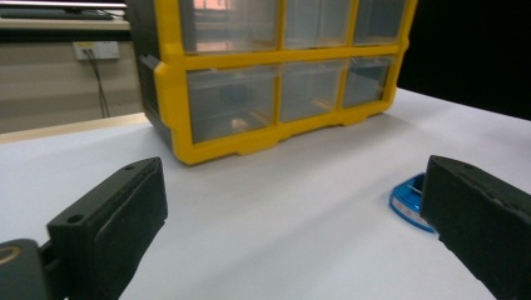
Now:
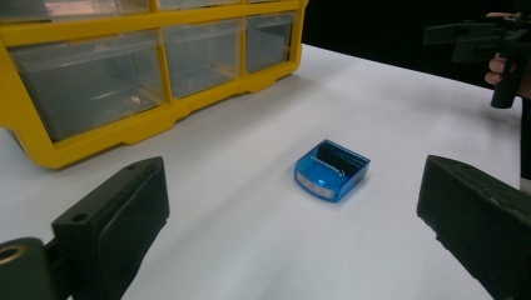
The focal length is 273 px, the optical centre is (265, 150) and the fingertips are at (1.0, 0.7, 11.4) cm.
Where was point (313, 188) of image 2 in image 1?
[410, 214]
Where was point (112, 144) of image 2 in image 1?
[228, 152]
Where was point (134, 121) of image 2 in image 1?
[247, 136]
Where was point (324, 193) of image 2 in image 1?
[422, 220]
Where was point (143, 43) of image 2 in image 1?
[266, 74]
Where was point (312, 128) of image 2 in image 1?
[406, 162]
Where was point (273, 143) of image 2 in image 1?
[367, 170]
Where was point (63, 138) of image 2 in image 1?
[198, 141]
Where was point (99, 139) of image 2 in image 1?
[221, 146]
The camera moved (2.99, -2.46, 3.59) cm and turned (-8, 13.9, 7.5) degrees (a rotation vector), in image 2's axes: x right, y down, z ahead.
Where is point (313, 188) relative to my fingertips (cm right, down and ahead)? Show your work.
Same point in image 1: (410, 214)
Lens distortion: small
Without the rotation = (410, 214) rotated by (8, -13.9, -7.5) degrees = (336, 158)
Disparity in y = 158 - 188 = -30 px
Pixels from centre = 158 - 150 = 8 px
Depth = (focal length · move down - pixels from centre · move ahead) / disparity = (273 · (-2.46) - 8 · 3.59) / (-30) = (-671.58 - 28.72) / (-30) = -700.3 / (-30) = 23.3 cm
Right of the camera = (x - centre x) · depth / focal length = (313 - 265) · 23.3 / 273 = 4.1 cm
Down from the camera = (y - centre y) · depth / focal length = (188 - 150) · 23.3 / 273 = 3.2 cm
From the fingertips = (right, down, depth) - fingertips = (4.1, 3.2, 23.3) - (1.0, 0.7, 11.4) = (3.1, 2.5, 11.9) cm
Between the fingers? no
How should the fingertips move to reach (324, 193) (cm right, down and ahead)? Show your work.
Same point in image 1: (422, 220)
Lens distortion: small
Without the rotation = (422, 220) rotated by (8, -13.9, -7.5) degrees = (346, 161)
Disparity in y = 161 - 193 = -32 px
Pixels from centre = 161 - 150 = 11 px
Depth = (focal length · move down - pixels from centre · move ahead) / disparity = (273 · (-2.46) - 11 · 3.59) / (-32) = (-671.58 - 39.49) / (-32) = -711.07 / (-32) = 22.2 cm
Right of the camera = (x - centre x) · depth / focal length = (324 - 265) · 22.2 / 273 = 4.8 cm
Down from the camera = (y - centre y) · depth / focal length = (193 - 150) · 22.2 / 273 = 3.5 cm
From the fingertips = (right, down, depth) - fingertips = (4.8, 3.5, 22.2) - (1.0, 0.7, 11.4) = (3.8, 2.8, 10.8) cm
Between the fingers? no
